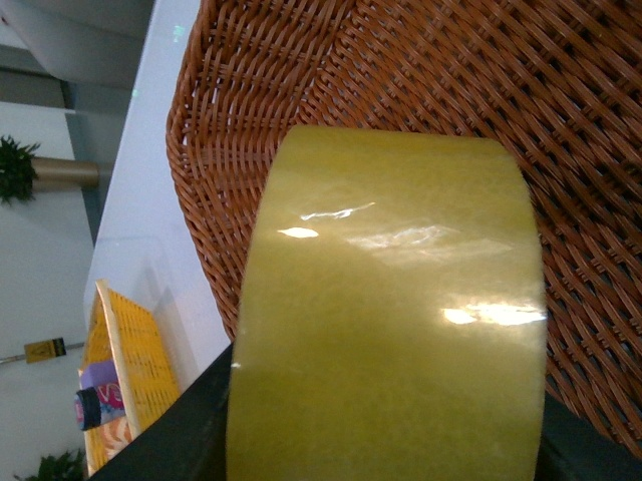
**The spot at pixel (470,406) or the spot at pixel (228,352): which one is farther away from the camera?**
the spot at pixel (228,352)

**Taking depth into account, what's the distance between the spot at pixel (189,60) and the spot at pixel (228,352)? (in inches)**
7.4 inches

**Please tell me the depth of the spot at pixel (307,89) as seen from the camera. (in inches)**
9.0 inches

**The spot at pixel (205,134) or the spot at pixel (269,348), which one's closer?**
the spot at pixel (269,348)

